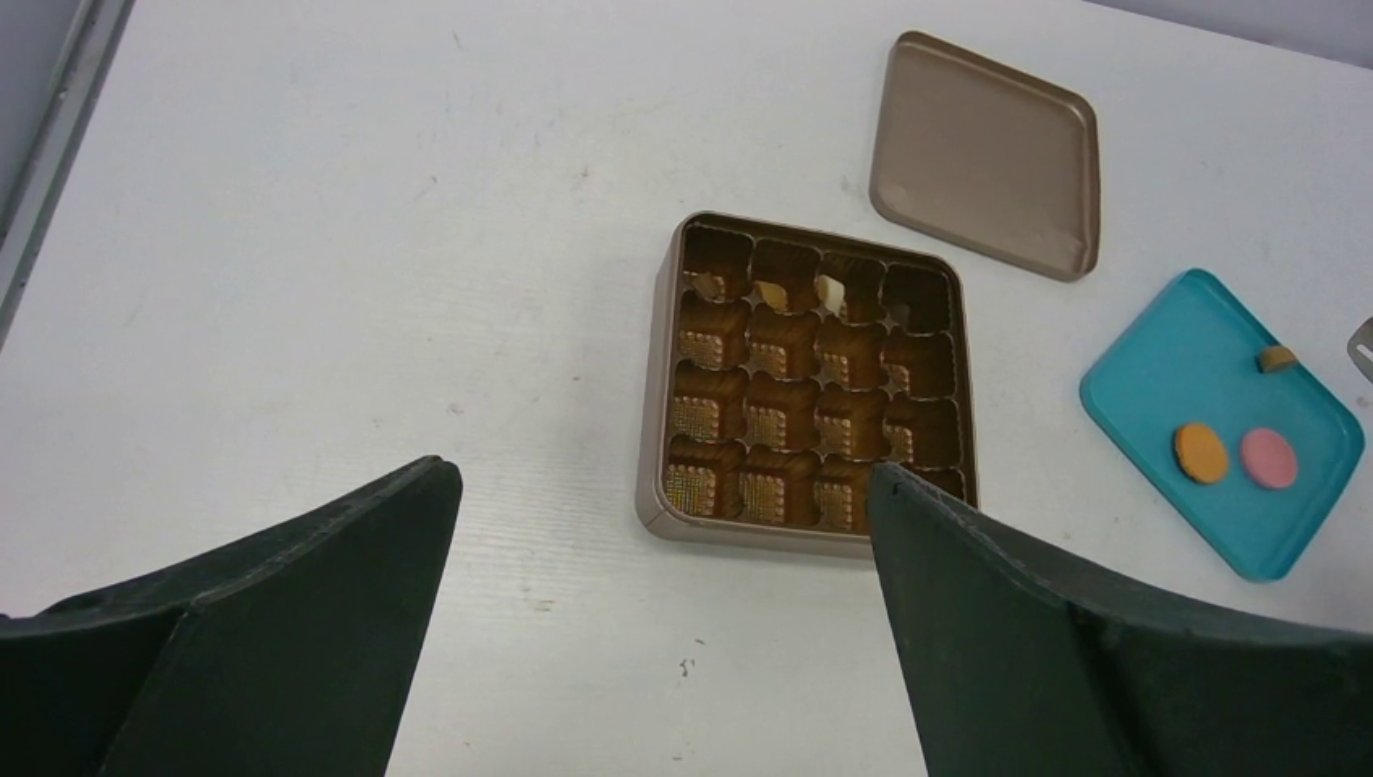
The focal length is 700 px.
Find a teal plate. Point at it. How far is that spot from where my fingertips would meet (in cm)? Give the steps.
Where the fingertips would meet: pixel (658, 477), depth ≈ 14.9 cm
Teal plate: pixel (1174, 376), depth ≈ 52.0 cm
Ahead = object depth - fingertip depth = 52.0 - 14.9 = 37.1 cm
Right of the fingertips ≈ 37.4 cm
Down from the fingertips ≈ -3.3 cm
Straight-line distance = √(ahead² + right² + down²) = √(37.1² + 37.4² + (-3.3)²) = 52.8 cm
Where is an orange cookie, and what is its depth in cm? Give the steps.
Pixel: (1198, 449)
Opposite edges: (1186, 424), (1214, 481)
Apparent span = √((1214 - 1186)² + (481 - 424)²) = 64 px
Actual span ≈ 4.3 cm
Distance from the camera = focal length · actual span / apparent span = 700 · 4.3 / 64 = 47.0 cm
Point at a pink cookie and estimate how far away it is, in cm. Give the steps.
Pixel: (1265, 452)
Opposite edges: (1269, 429), (1269, 488)
Apparent span = 488 - 429 = 59 px
Actual span ≈ 4.4 cm
Distance from the camera = focal length · actual span / apparent span = 700 · 4.4 / 59 = 52.2 cm
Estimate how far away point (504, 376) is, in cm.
40.9
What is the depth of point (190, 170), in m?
0.408
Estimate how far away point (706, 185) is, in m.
0.484
